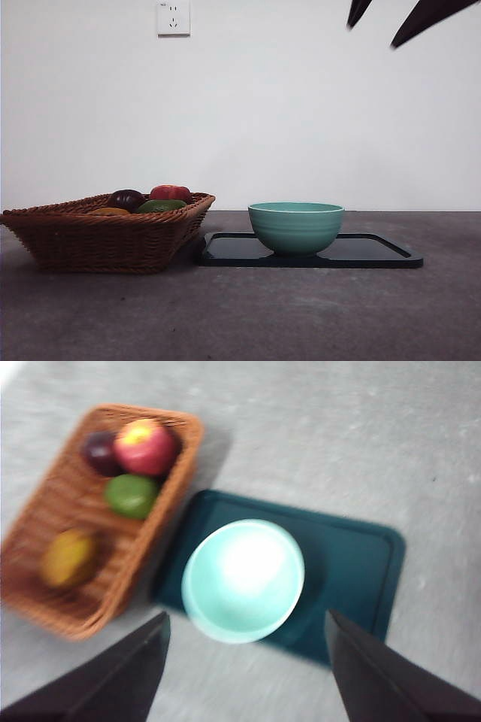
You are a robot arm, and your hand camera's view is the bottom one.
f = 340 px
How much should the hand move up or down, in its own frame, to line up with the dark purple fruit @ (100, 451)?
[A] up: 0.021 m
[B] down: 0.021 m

A

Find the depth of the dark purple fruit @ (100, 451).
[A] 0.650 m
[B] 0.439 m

B

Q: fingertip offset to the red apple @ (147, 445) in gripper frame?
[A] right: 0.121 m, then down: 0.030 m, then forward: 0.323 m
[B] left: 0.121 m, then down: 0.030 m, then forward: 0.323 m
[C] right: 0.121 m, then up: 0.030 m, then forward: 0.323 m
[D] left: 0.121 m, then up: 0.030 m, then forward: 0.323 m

D

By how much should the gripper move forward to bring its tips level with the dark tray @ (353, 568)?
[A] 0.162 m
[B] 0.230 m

B

